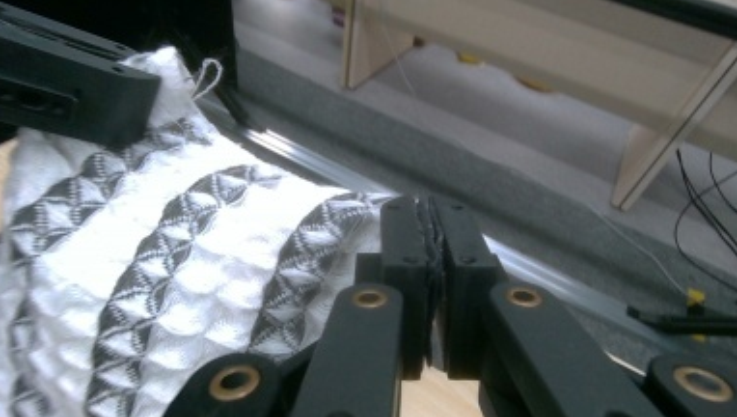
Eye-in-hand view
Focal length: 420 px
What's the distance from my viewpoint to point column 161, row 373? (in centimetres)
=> about 12.8 centimetres
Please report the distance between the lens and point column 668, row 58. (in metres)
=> about 1.149 metres
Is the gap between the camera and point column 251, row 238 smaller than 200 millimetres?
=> yes
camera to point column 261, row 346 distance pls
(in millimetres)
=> about 112 millimetres
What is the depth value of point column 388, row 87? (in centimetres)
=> about 184.0 centimetres
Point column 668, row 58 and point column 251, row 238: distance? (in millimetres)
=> about 1423 millimetres
